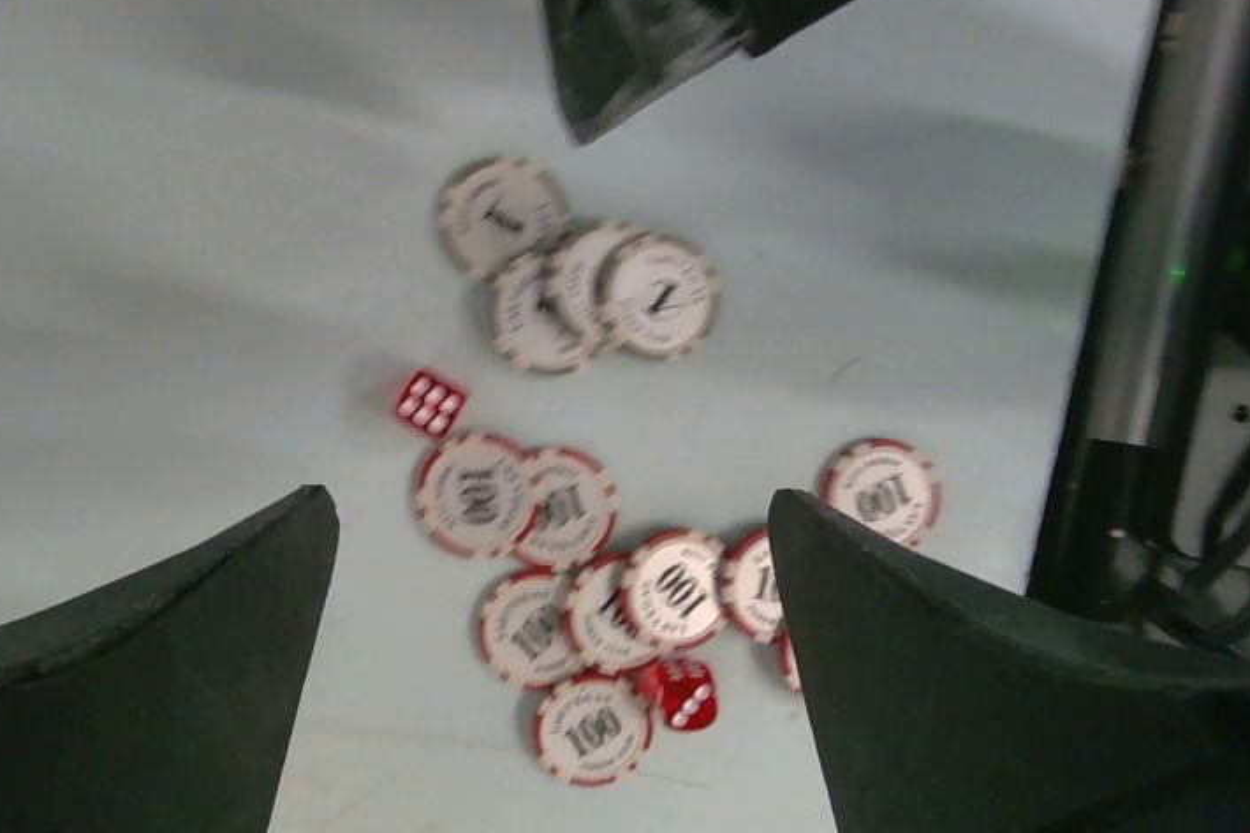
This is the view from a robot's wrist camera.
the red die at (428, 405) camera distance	228 millimetres.
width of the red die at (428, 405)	18 millimetres.
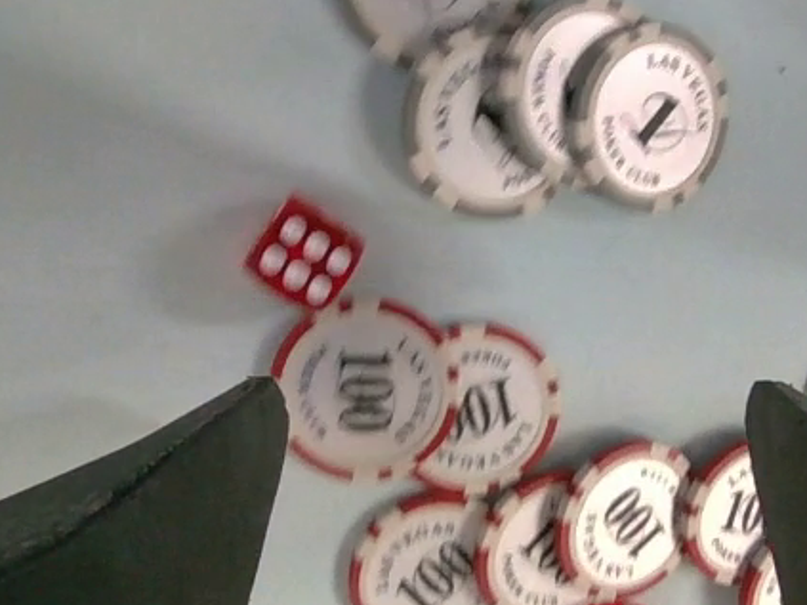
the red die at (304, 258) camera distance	154 millimetres.
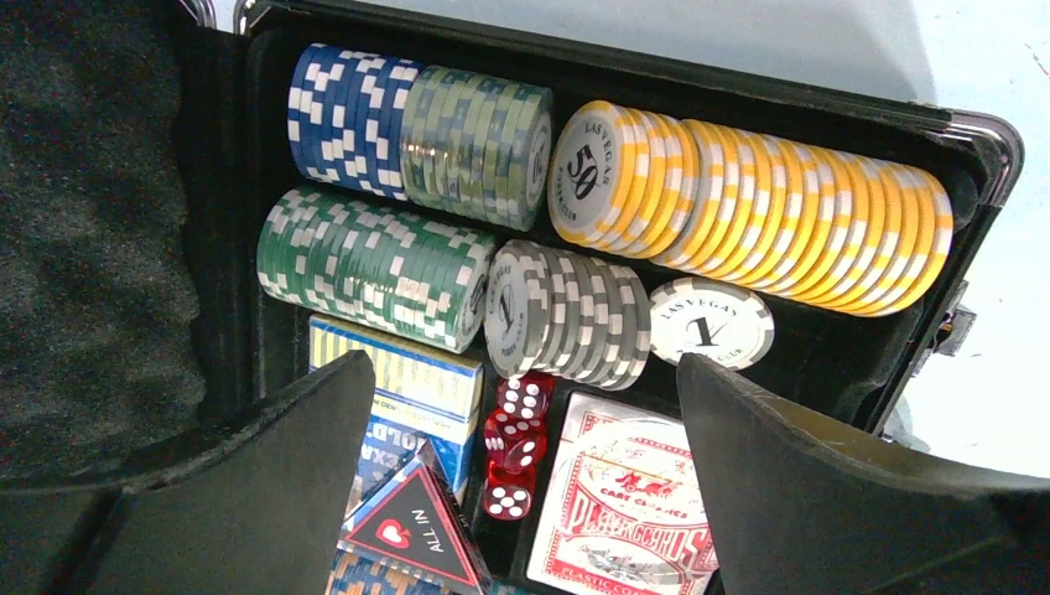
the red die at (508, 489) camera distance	195 millimetres.
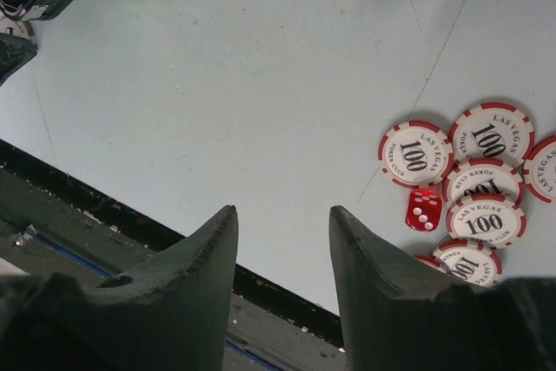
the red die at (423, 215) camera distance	201 millimetres.
